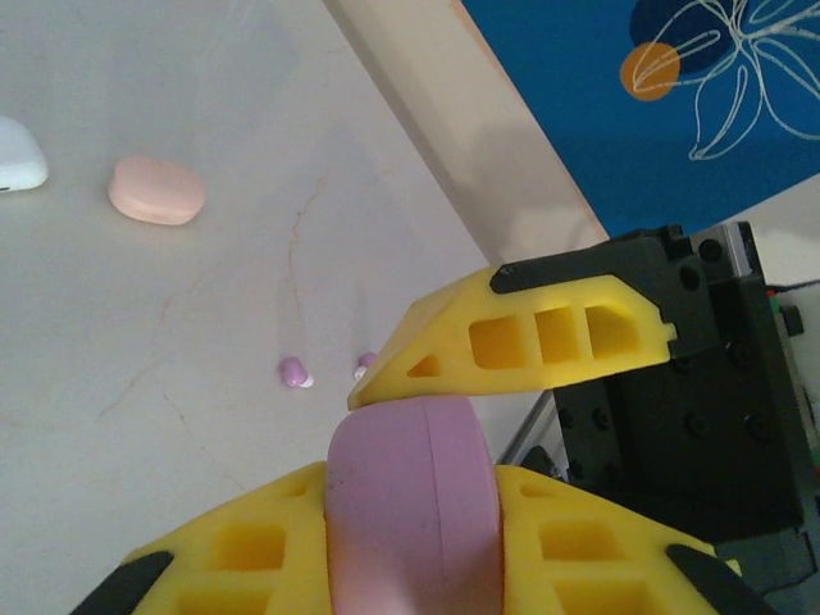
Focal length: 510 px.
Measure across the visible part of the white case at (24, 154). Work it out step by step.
True size ≈ 3.9 cm
Endpoints: (24, 126), (24, 190)
Apparent size = 190 − 126 = 64 px
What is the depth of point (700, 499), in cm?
12.2
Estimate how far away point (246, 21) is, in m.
0.523
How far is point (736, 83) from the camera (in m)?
0.529
